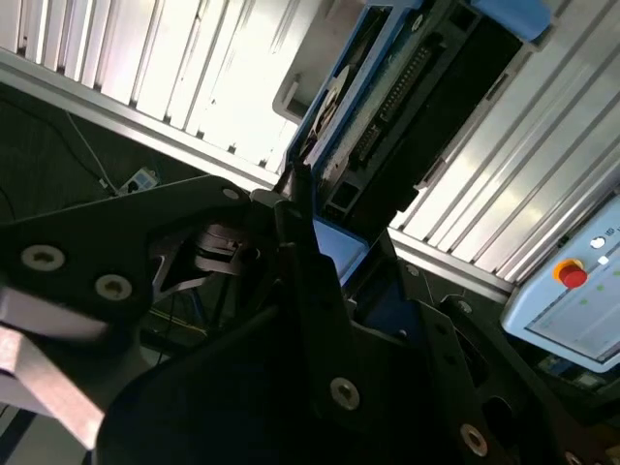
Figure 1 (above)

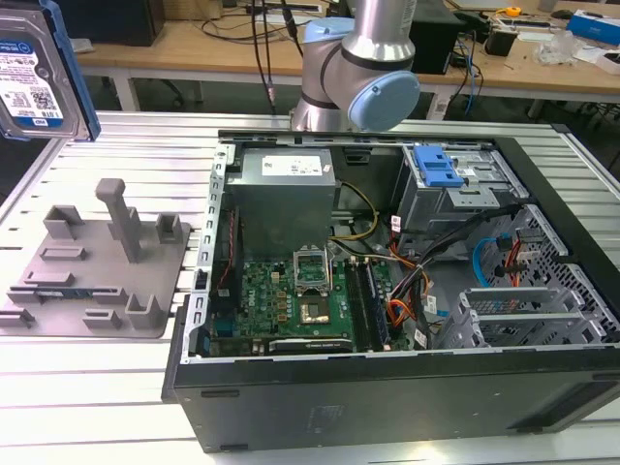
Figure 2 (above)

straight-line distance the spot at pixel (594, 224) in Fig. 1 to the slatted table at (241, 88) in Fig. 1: 0.455 m.
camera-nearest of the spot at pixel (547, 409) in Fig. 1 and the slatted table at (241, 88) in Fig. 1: The spot at pixel (547, 409) in Fig. 1.
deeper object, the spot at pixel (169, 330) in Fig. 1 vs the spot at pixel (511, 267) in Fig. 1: The spot at pixel (169, 330) in Fig. 1.
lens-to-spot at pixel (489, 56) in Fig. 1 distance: 0.099 m.
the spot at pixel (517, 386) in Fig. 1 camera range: 0.095 m.
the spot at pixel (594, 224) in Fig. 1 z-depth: 0.471 m.
